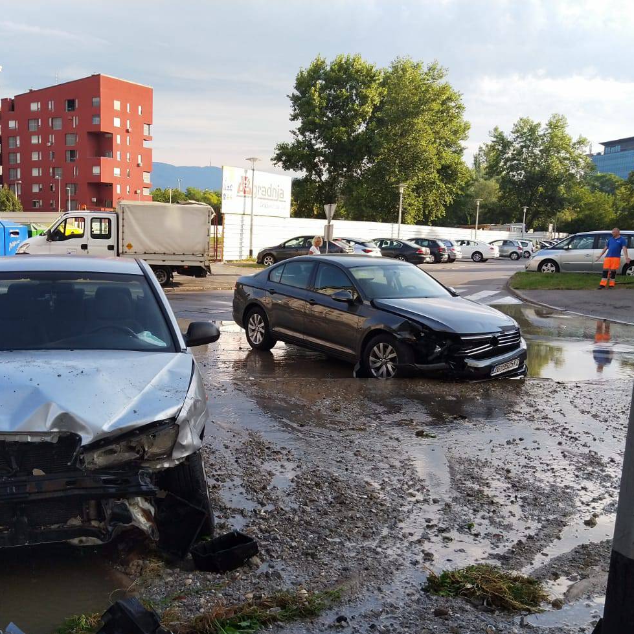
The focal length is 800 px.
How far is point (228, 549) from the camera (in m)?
4.414
